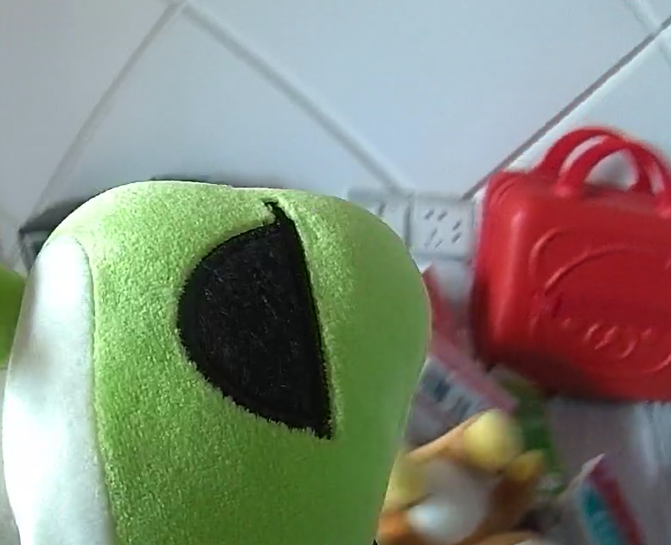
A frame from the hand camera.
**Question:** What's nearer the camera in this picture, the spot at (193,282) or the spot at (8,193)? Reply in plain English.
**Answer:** Pretty sure it's the spot at (193,282).

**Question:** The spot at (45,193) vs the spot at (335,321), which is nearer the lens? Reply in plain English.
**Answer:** The spot at (335,321) is the nearer one.

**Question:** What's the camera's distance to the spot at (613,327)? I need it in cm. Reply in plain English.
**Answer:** I'd say 53 centimeters.

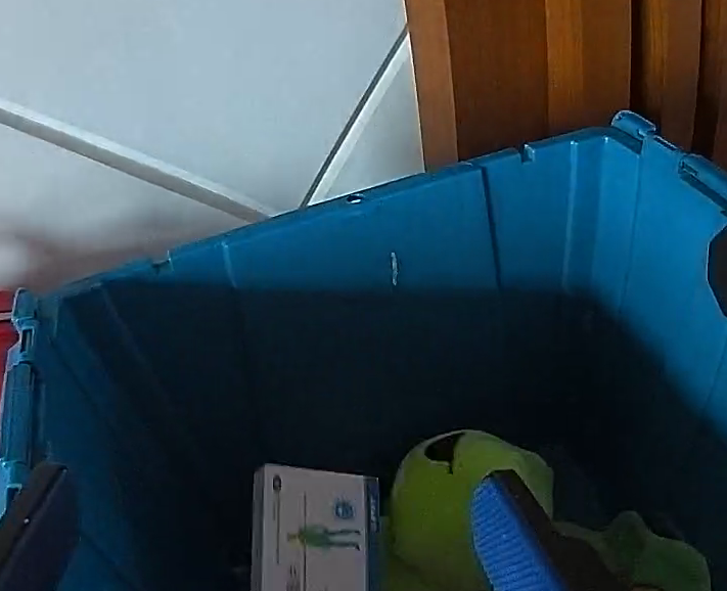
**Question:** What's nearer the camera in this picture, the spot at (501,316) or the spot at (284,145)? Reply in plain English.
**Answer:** Pretty sure it's the spot at (501,316).

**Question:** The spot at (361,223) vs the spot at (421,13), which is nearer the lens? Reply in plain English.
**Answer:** The spot at (361,223) is the nearer one.

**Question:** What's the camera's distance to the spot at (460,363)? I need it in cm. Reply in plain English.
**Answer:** I'd say 44 centimeters.

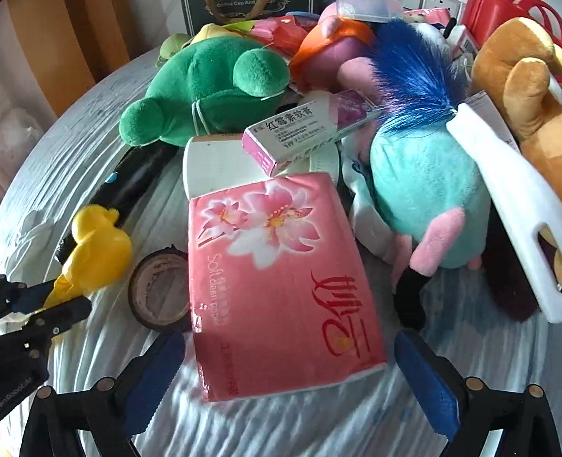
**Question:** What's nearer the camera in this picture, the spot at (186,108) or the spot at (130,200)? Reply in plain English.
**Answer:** Pretty sure it's the spot at (186,108).

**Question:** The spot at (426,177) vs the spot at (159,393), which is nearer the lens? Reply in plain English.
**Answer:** The spot at (159,393) is the nearer one.

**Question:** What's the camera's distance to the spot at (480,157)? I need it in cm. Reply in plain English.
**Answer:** I'd say 7 centimeters.

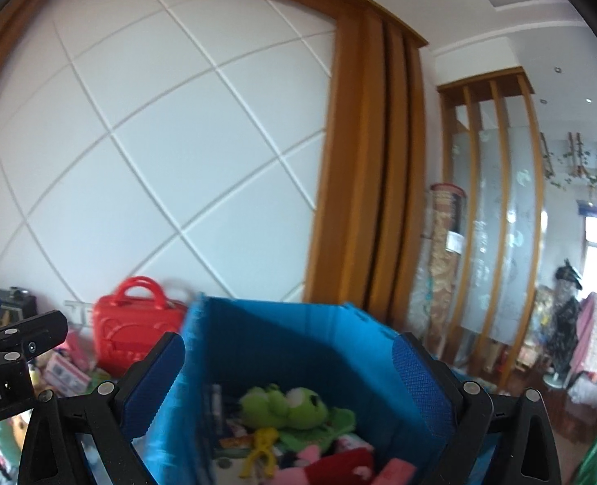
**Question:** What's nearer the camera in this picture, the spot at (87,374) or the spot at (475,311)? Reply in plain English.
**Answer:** Pretty sure it's the spot at (87,374).

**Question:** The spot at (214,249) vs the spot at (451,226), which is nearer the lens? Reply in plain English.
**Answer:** The spot at (214,249) is the nearer one.

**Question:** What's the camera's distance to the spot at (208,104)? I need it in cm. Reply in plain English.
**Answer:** I'd say 72 centimeters.

